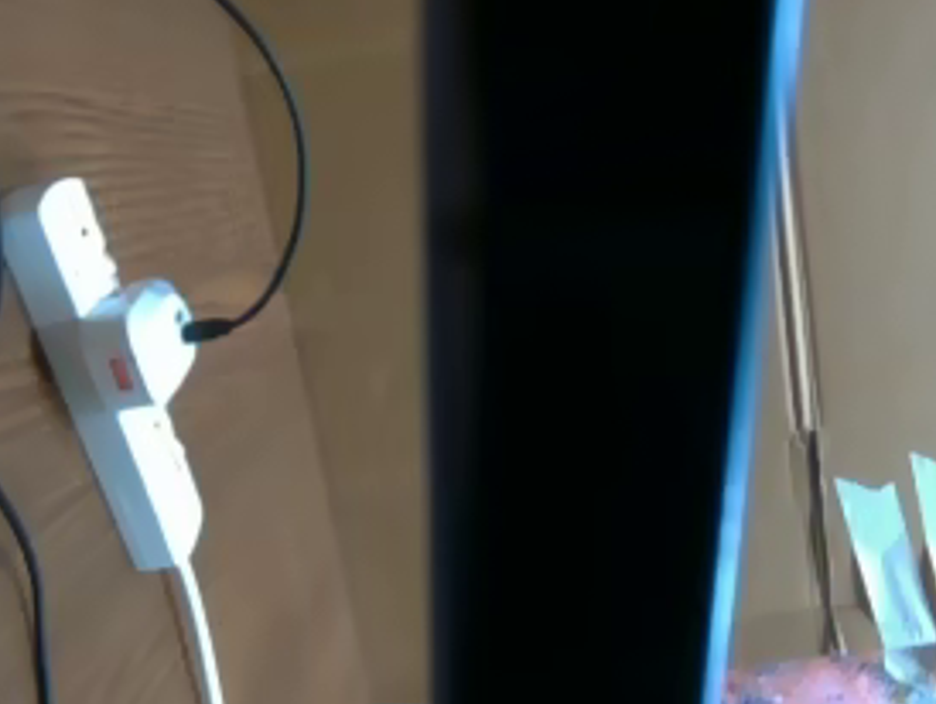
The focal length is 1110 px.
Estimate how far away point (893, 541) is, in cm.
102.9
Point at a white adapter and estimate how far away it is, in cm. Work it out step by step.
Position in the image: (111, 326)
Opposite edges: (64, 392), (184, 342)
Apparent size = √((184 − 64)² + (392 − 342)²) = 130 px
Real size ≈ 6.1 cm
Depth = focal length × real size / apparent size = 1110 × 6.1 / 130 = 52.1 cm
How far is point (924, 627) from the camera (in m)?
1.050
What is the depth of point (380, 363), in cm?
100.2
